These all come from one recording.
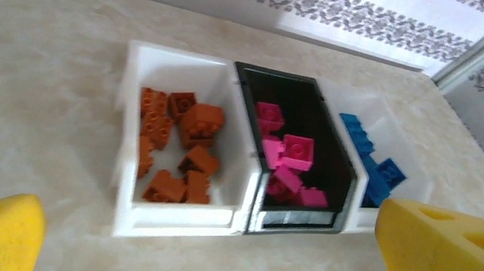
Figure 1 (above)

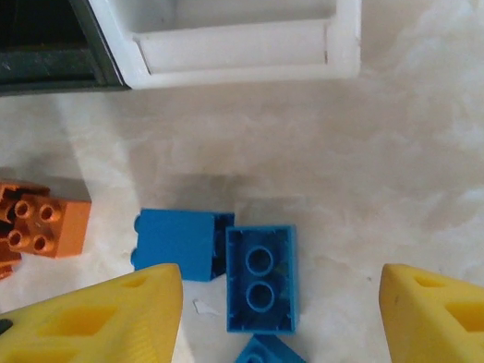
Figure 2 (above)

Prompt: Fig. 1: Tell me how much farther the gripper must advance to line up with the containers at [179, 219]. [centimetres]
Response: 14 cm

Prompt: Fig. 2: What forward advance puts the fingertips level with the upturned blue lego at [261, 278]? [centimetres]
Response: 6 cm

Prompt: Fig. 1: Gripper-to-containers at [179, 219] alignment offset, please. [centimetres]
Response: left 3 cm; down 15 cm

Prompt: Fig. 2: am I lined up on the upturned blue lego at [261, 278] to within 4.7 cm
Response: no

